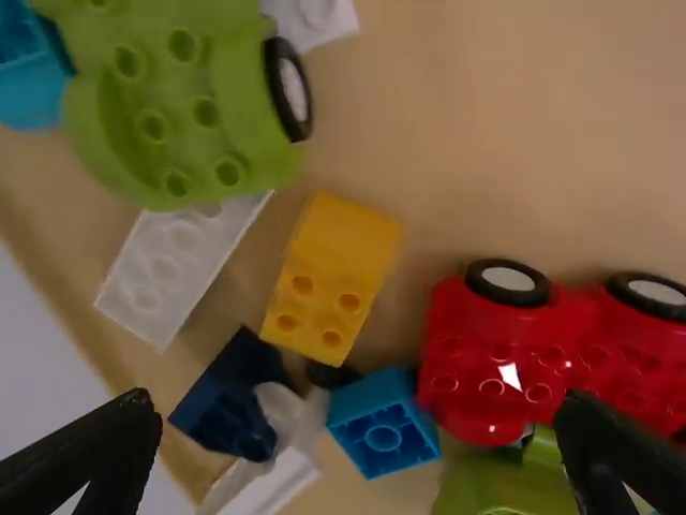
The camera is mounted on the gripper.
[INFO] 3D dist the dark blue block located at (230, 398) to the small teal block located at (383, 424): 5.5 cm
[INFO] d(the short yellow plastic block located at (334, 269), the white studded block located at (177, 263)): 5.9 cm
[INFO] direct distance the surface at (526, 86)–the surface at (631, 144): 3.8 cm
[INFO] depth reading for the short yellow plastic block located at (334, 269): 13.5 cm
